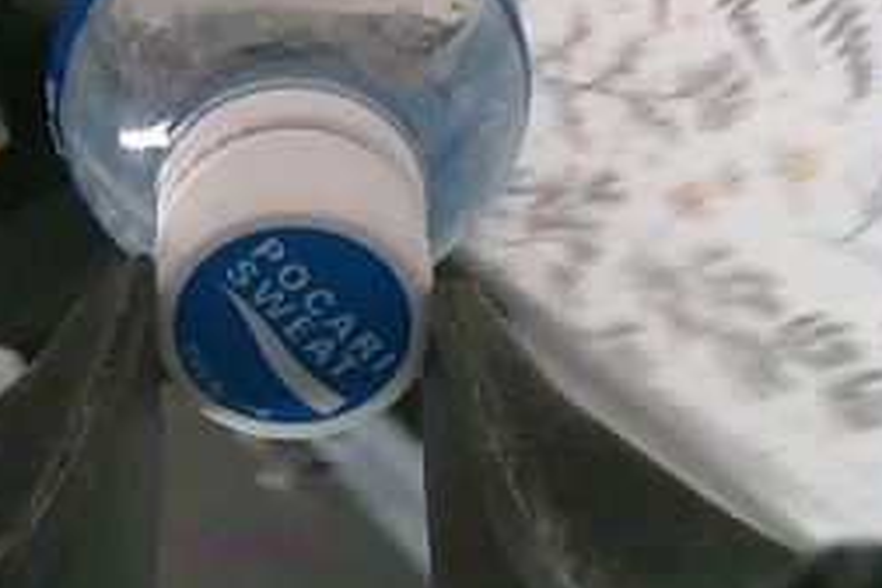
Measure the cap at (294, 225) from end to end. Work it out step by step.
Real size: about 3.7 cm
Opposite edges: (294, 89), (294, 435)
Size in pixels = 435 - 89 = 346 px
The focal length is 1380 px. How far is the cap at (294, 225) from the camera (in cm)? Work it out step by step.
Distance = focal length * real size / size in pixels = 1380 * 3.7 / 346 = 14.8 cm
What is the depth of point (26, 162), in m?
0.229
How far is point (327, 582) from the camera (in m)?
0.597
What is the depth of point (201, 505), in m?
0.687
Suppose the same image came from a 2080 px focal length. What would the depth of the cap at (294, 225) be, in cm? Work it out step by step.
Distance = focal length * real size / size in pixels = 2080 * 3.7 / 346 = 22.2 cm
